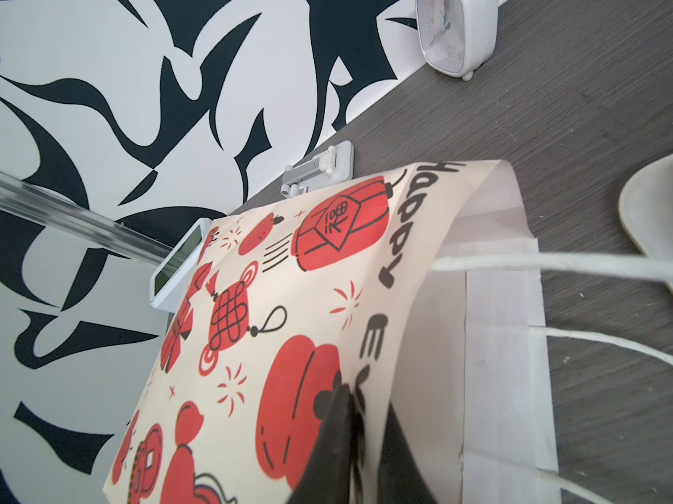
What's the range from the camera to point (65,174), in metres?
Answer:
approx. 0.457m
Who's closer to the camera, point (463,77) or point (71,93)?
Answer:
point (463,77)
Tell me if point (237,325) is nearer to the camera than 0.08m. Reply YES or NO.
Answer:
NO
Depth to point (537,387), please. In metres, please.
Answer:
approx. 0.171m
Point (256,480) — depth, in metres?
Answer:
approx. 0.117m
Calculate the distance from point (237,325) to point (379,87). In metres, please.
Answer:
approx. 0.388m
